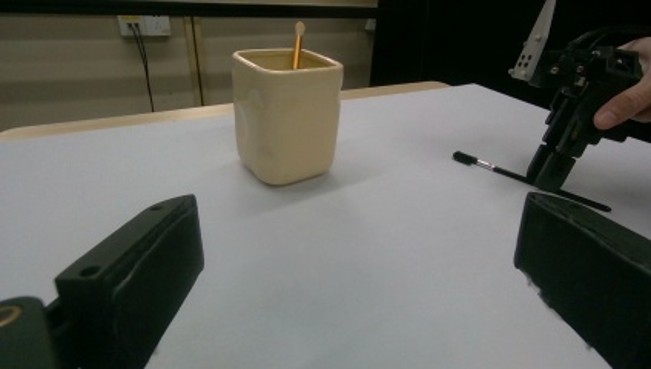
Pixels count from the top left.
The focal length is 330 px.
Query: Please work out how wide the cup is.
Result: about 96 mm
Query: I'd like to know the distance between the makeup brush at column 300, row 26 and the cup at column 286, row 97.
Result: about 109 mm
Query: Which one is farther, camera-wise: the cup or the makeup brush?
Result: the makeup brush
